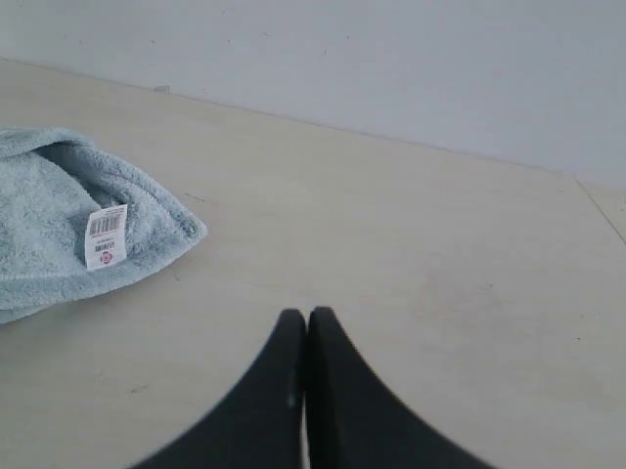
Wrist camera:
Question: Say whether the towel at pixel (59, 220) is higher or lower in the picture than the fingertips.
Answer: higher

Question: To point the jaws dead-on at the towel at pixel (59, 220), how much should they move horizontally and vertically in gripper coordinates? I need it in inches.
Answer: left by 8.0 inches, down by 2.9 inches

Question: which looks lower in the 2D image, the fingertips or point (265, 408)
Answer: point (265, 408)

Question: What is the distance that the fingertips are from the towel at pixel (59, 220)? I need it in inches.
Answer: 13.7 inches

